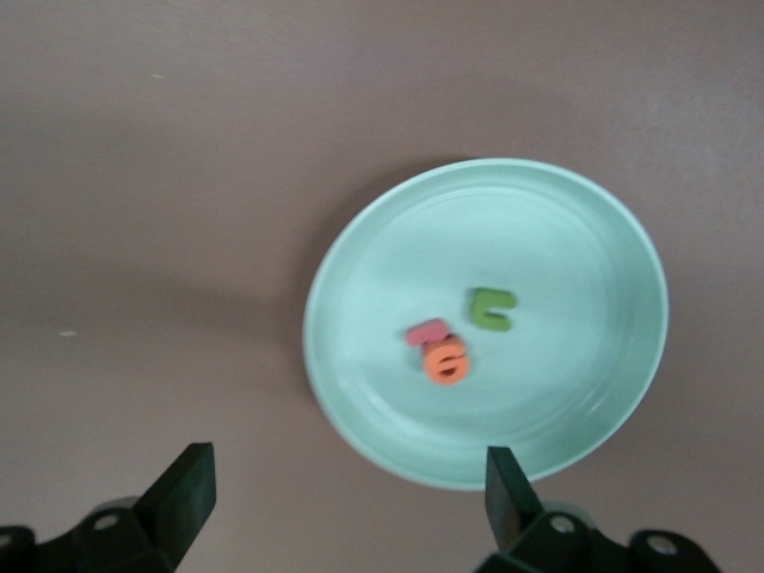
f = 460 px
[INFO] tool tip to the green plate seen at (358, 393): 11.9 cm
